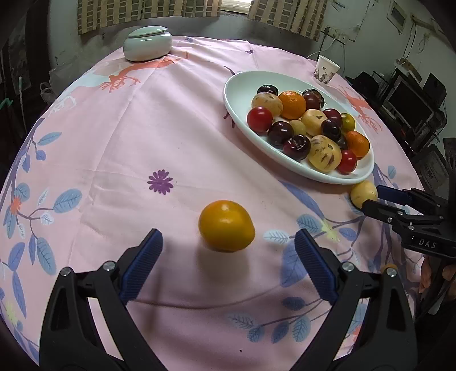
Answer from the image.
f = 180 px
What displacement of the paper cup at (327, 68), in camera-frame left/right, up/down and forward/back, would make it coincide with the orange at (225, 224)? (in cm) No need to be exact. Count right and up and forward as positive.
(-28, -35, -25)
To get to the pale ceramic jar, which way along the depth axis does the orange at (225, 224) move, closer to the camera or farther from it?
farther
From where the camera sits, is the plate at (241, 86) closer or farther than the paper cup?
closer
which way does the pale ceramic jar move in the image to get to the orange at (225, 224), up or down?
down
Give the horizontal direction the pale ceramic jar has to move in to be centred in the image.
right
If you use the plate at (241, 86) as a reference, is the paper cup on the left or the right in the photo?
right
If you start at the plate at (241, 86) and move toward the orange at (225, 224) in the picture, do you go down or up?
down
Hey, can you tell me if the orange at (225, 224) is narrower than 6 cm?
Yep.
